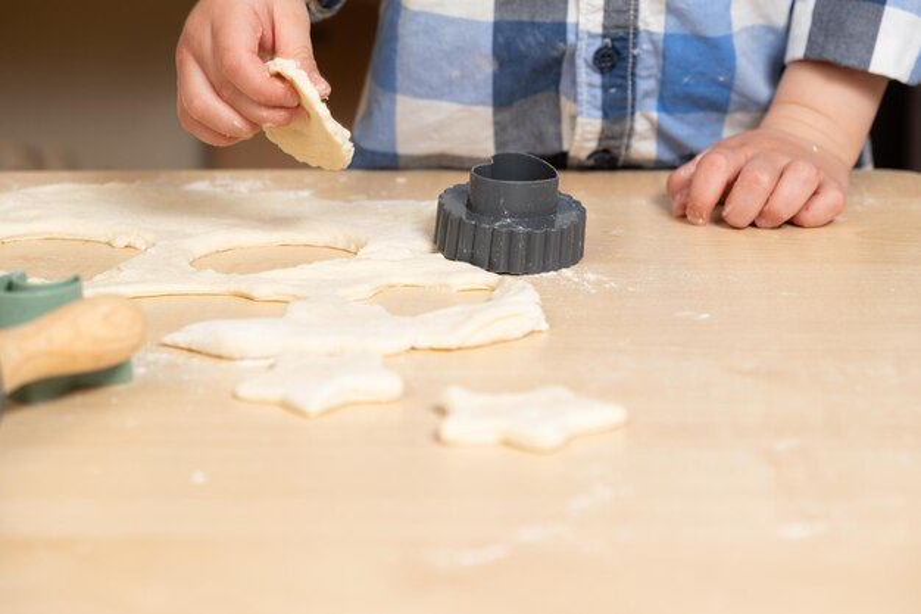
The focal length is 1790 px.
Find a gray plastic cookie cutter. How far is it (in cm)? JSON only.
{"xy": [511, 218], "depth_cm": 77.3}
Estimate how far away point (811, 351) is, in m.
0.69
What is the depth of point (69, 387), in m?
0.65
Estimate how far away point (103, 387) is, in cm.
65.2
